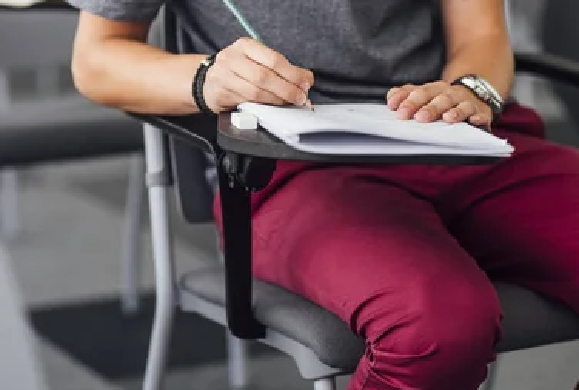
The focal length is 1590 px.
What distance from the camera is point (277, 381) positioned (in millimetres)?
2710

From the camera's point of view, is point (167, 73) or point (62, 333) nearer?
point (167, 73)

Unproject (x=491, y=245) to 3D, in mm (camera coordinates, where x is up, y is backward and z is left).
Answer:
(-57, -1792, -228)

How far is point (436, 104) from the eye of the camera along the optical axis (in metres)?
1.68

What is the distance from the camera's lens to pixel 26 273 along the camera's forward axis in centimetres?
332

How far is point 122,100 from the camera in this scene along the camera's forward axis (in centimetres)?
184

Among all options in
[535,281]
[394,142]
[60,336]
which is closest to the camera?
[394,142]

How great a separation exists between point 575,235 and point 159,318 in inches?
21.4

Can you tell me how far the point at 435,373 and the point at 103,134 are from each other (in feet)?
4.07

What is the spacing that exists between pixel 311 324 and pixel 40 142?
3.65ft

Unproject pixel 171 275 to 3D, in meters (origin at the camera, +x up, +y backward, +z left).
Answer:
(-0.10, -1.97, 0.15)

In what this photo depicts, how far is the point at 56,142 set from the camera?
267 cm

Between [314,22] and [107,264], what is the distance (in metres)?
1.63

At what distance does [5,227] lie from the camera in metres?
3.64

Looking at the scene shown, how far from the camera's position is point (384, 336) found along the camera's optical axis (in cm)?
159

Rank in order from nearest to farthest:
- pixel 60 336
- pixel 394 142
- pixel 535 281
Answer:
pixel 394 142
pixel 535 281
pixel 60 336

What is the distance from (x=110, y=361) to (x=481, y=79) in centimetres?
122

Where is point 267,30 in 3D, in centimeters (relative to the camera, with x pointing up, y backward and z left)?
(19, -186, 3)

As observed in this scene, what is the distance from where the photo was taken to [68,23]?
292cm

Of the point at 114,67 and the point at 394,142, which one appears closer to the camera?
the point at 394,142

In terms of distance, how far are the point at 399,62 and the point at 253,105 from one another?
361 mm

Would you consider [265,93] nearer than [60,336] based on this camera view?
Yes

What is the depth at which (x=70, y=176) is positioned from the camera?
4.16m
